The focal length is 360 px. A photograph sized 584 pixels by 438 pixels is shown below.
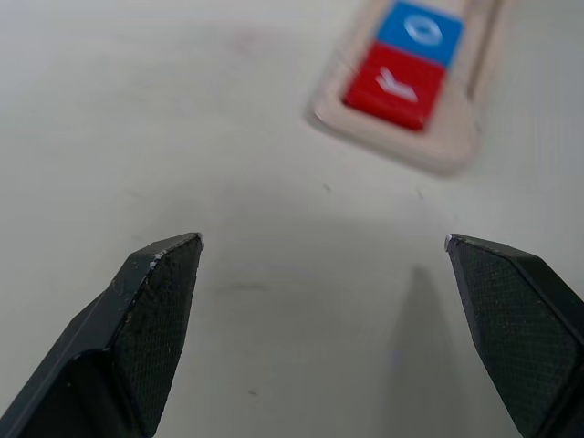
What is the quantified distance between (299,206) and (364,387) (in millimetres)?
57

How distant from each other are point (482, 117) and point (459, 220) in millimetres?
49

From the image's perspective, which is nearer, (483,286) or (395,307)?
(483,286)

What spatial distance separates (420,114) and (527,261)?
0.226 ft

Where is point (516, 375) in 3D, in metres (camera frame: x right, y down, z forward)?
(0.045, 0.031, 0.071)

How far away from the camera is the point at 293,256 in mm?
110

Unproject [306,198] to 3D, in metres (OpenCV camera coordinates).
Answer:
(0.005, -0.007, 0.121)

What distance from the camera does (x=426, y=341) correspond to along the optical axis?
0.328 feet

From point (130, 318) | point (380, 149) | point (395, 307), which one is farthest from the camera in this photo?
point (380, 149)

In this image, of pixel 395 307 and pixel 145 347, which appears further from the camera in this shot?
pixel 395 307

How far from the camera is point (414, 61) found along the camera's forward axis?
0.14 m

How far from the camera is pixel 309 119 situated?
0.447 feet

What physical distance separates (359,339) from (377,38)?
0.11 m

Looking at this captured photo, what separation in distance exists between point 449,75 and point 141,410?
14.8 cm

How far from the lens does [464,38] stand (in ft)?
0.49

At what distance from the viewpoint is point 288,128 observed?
0.440 ft

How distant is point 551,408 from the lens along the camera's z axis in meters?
0.06

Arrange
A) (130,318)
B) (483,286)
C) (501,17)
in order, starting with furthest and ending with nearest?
1. (501,17)
2. (483,286)
3. (130,318)

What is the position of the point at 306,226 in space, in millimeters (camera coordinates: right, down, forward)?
(5, 2, 116)

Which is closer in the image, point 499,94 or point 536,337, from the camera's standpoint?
point 536,337

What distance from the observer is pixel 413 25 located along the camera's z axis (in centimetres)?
14.5

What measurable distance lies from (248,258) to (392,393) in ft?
0.18

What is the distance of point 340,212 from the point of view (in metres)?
0.12
